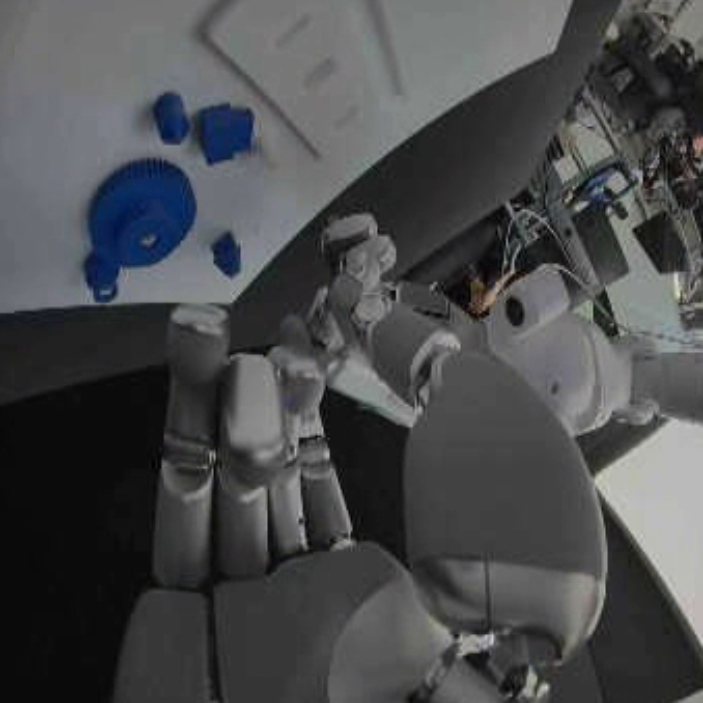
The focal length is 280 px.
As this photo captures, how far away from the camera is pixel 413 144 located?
226 millimetres

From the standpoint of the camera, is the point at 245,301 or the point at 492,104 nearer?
the point at 492,104

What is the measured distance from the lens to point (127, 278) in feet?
0.52

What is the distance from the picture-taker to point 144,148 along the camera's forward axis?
100mm

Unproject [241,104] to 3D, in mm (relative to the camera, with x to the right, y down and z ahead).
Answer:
(-55, -102, 117)

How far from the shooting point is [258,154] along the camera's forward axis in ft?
0.50

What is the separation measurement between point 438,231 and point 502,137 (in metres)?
0.22

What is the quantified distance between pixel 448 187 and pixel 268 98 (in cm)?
29.7

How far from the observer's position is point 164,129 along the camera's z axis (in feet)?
0.29

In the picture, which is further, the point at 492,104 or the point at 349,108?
the point at 492,104

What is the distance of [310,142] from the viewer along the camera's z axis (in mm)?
162

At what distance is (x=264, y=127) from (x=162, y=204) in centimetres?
6.5

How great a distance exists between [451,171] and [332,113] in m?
0.21

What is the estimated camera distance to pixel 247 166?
0.509ft

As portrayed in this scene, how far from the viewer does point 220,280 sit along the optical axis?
0.24 metres

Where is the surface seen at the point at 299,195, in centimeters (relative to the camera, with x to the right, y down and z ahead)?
(-4.1, -10.1, 21.1)

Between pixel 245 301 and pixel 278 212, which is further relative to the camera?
pixel 245 301

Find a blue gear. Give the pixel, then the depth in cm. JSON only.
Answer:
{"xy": [139, 212], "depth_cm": 11.0}
